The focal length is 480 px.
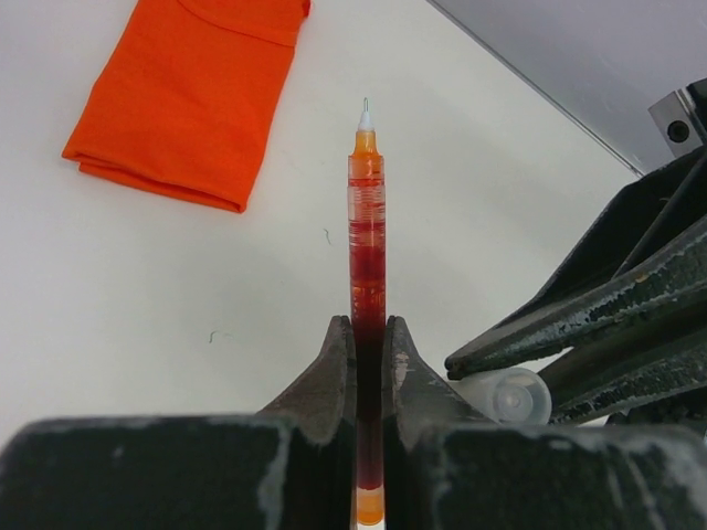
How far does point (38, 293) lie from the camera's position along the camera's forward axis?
0.366 meters

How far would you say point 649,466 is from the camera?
1.24 inches

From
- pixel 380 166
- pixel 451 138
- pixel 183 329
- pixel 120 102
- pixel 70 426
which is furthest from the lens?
pixel 451 138

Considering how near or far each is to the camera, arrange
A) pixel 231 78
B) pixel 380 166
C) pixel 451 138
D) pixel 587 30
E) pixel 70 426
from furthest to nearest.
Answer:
pixel 587 30, pixel 451 138, pixel 231 78, pixel 380 166, pixel 70 426

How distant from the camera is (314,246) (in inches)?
17.13

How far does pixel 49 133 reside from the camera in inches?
16.67

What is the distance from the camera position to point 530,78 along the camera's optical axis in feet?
2.267

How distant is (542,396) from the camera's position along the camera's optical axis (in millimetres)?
82

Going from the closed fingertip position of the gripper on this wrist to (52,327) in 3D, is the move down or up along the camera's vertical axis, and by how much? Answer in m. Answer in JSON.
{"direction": "down", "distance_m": 0.027}

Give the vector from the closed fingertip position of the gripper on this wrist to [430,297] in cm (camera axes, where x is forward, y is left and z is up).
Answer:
(29.1, -6.5, -1.1)

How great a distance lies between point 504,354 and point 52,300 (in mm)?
375

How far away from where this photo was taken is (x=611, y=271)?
4.30 inches

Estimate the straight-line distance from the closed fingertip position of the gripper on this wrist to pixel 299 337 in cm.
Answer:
25.6

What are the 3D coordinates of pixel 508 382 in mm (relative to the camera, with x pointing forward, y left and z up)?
(84, -28, -21)

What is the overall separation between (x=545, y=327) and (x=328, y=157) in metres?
0.417

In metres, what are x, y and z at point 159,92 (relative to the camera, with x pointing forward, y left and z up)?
(0.444, 0.177, 0.158)

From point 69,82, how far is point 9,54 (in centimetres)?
5.6

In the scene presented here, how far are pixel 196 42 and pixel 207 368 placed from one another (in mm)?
322

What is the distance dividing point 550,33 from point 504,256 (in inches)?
14.26

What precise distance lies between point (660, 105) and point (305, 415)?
0.124m

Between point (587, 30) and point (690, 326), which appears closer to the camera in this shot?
point (690, 326)

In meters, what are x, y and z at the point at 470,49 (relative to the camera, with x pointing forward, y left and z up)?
(0.608, -0.151, 0.280)

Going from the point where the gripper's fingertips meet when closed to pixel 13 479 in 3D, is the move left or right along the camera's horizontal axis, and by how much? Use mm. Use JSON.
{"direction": "left", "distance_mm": 30}

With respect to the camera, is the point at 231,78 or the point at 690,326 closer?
the point at 690,326

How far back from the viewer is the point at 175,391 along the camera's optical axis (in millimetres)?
358

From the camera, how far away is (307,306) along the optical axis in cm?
40.9

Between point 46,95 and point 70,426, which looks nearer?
point 70,426
